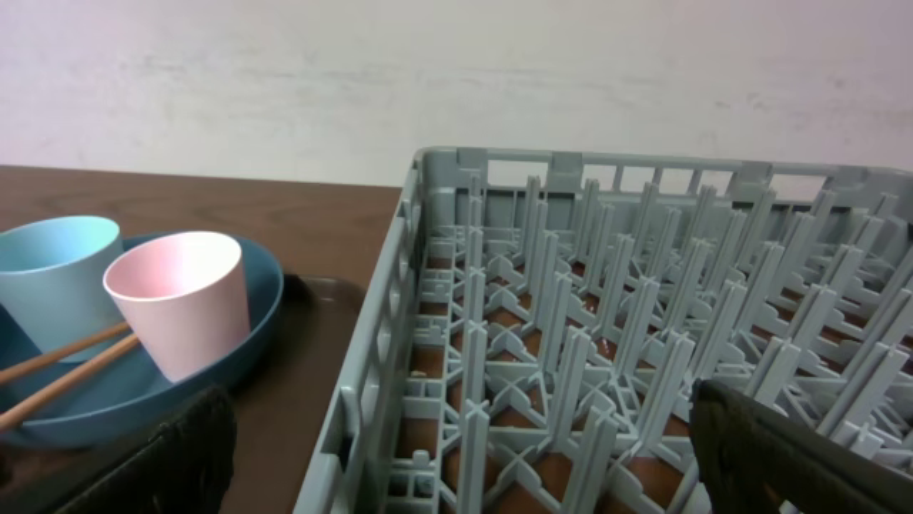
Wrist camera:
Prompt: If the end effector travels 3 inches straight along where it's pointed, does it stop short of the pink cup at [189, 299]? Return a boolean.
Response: true

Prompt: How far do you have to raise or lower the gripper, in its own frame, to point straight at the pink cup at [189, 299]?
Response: It's 2.3 inches down.

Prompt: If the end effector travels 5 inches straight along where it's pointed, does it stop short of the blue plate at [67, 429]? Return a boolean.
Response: false

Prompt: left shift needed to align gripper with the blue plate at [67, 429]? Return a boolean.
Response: true

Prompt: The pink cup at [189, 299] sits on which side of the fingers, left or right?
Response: The pink cup at [189, 299]? left.

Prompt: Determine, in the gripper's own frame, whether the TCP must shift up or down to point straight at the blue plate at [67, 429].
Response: Shift down.

